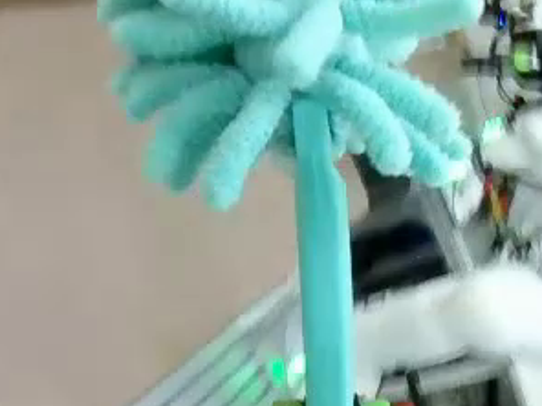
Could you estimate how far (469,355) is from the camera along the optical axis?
89.1 centimetres

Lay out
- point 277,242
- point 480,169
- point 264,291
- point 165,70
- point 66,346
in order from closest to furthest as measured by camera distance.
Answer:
point 165,70 < point 66,346 < point 264,291 < point 277,242 < point 480,169

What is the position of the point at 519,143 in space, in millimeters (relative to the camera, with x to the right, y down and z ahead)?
(825, -209, 2111)

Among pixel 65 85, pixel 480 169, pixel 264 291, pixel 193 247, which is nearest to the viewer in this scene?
pixel 65 85

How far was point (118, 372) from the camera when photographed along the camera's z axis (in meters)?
0.58

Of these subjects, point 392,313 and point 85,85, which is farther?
point 392,313

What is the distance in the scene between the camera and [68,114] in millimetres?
635

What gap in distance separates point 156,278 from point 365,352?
44.4 cm

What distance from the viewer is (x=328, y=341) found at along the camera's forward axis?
122mm

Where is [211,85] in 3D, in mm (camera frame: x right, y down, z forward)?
(-12, -23, 130)

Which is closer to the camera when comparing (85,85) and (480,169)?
(85,85)

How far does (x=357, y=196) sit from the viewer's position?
1.15 meters

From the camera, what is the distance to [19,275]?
526mm

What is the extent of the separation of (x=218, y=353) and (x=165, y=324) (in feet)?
0.97

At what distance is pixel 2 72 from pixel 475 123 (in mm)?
2411

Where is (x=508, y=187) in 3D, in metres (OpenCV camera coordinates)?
(0.963, -0.075, 2.590)

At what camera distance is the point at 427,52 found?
221.8cm

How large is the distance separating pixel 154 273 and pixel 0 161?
198 mm

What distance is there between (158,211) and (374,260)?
7.474 feet

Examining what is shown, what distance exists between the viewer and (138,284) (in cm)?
63.9

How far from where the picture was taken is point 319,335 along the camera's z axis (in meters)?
0.12

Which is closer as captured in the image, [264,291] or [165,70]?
[165,70]

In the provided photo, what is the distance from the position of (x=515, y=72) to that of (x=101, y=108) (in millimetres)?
585
